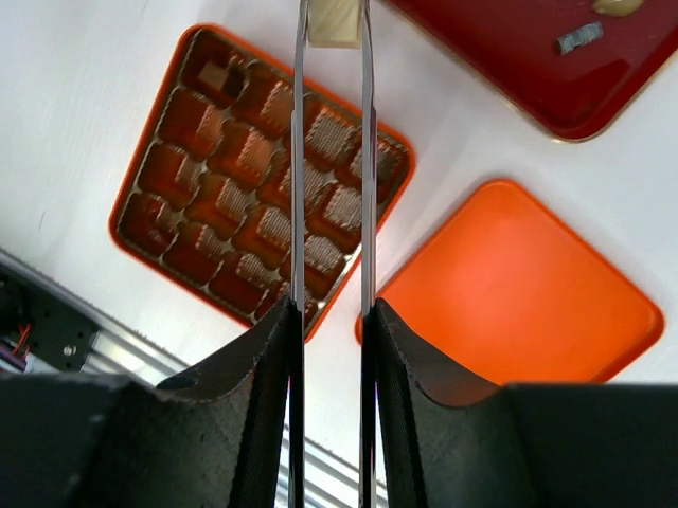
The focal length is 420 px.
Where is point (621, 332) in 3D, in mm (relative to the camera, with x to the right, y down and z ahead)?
(225, 64, 330)

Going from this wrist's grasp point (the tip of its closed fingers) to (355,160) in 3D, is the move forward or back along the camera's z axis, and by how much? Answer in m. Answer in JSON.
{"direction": "forward", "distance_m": 0.168}

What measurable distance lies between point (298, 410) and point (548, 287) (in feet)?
0.898

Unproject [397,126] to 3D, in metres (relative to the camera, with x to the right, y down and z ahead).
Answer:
(0.044, -0.098, 0.320)

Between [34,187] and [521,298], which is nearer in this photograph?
[521,298]

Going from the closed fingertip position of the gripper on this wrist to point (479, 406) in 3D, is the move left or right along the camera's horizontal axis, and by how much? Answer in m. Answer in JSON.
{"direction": "right", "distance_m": 0.017}

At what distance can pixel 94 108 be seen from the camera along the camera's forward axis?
1.168 ft

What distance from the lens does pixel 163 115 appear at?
0.973 ft

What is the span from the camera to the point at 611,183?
30.6 centimetres

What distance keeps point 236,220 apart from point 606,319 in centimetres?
30.9

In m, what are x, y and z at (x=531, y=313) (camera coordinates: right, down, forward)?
(0.156, 0.049, 0.338)

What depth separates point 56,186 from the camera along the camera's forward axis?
38.1 centimetres

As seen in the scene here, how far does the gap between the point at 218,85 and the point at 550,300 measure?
304mm

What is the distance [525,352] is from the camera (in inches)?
13.65

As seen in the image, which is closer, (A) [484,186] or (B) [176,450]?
(B) [176,450]

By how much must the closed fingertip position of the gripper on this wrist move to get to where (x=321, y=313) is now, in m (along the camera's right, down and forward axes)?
(-0.012, 0.027, 0.162)

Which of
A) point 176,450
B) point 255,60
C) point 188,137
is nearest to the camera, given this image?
point 176,450

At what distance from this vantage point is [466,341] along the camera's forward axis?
13.88 inches

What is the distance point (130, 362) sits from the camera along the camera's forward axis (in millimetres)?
419

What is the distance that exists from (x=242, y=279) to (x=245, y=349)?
0.262 m

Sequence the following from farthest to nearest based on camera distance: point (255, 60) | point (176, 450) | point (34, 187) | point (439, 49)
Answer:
1. point (34, 187)
2. point (439, 49)
3. point (255, 60)
4. point (176, 450)

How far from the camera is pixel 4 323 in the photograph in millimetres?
397

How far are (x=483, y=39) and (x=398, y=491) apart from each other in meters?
0.309

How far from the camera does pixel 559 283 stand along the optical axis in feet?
1.075

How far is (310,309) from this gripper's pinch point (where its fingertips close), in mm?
177

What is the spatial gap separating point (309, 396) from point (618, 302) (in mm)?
275

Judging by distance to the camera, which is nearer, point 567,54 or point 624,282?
point 567,54
